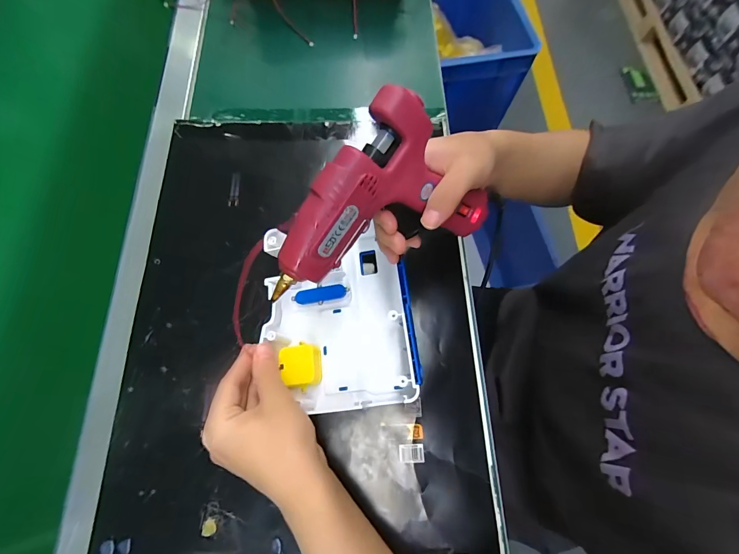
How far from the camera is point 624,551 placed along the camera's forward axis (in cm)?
21.6

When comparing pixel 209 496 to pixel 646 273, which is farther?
pixel 209 496

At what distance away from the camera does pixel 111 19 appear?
73.4 cm

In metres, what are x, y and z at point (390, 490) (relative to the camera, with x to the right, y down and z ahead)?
(0.020, 0.197, 0.313)

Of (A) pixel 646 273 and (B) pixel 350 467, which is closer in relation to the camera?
(A) pixel 646 273

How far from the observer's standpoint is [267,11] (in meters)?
0.519

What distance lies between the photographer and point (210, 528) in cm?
29.9

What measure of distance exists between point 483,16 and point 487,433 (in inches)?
41.89

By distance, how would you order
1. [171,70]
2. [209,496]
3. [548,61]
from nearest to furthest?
[209,496], [171,70], [548,61]

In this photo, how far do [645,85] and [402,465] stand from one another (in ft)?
6.230

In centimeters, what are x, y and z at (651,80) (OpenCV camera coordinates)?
(120.0, -83.7, 145.0)

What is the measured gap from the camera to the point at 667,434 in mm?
206

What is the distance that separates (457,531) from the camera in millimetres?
306

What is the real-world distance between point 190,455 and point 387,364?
7.96 inches

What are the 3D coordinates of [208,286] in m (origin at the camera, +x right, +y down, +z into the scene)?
(-0.178, 0.011, 0.378)

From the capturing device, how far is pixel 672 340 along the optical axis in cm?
21.6

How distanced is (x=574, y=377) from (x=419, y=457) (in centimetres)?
15.9

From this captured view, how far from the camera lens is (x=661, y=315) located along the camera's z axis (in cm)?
22.7

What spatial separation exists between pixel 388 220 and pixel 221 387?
18.8 cm

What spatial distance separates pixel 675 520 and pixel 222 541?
1.087ft

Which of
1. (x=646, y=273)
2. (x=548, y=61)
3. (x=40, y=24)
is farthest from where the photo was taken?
(x=548, y=61)

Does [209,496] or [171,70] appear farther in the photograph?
[171,70]

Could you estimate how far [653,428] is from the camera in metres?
0.215
